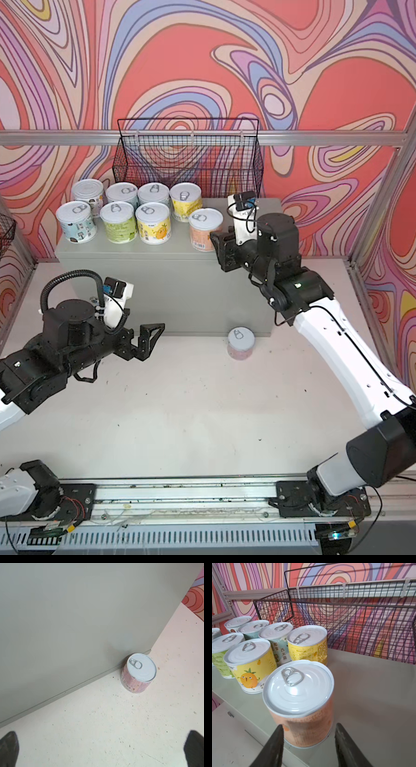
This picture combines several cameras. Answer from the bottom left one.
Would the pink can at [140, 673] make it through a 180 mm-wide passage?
yes
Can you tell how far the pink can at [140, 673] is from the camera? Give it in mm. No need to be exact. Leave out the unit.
403
